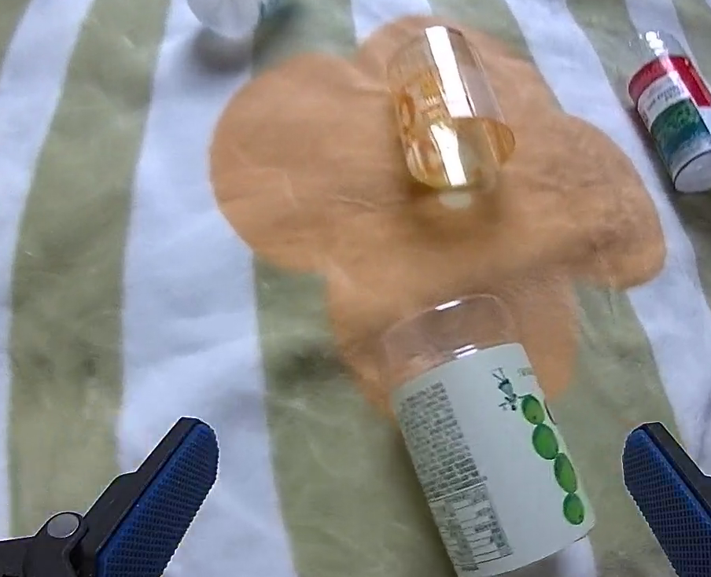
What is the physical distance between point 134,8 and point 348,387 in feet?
1.066

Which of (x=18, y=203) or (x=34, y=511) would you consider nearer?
(x=34, y=511)

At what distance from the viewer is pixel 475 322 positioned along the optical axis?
0.246m

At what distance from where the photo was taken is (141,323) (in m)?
0.223

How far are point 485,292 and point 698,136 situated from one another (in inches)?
7.75

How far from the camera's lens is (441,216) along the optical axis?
0.269m

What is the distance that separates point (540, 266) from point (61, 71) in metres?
0.350

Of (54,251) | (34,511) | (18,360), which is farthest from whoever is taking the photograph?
(54,251)

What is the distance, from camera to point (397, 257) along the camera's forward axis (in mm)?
254

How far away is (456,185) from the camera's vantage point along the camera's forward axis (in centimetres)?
26.8

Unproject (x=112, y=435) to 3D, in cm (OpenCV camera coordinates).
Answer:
(-11.5, 6.6, 19.8)

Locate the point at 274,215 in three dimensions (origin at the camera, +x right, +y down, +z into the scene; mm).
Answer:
(-43, -38, 254)

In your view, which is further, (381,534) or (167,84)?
(167,84)

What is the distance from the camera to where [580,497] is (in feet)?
0.545

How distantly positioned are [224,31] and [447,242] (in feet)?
0.697

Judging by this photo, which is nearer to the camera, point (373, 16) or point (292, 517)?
point (292, 517)

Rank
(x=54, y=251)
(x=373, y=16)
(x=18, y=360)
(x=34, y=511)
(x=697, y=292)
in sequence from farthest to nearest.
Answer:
(x=373, y=16), (x=697, y=292), (x=54, y=251), (x=18, y=360), (x=34, y=511)

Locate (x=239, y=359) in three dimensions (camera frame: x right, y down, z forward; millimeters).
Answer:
(-55, 33, 221)

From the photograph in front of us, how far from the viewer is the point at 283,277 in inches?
9.47

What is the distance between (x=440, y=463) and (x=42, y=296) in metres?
0.215

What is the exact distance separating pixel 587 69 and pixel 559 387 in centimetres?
26.5

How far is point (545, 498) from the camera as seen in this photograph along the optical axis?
0.161 metres

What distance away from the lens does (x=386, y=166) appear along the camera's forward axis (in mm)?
277
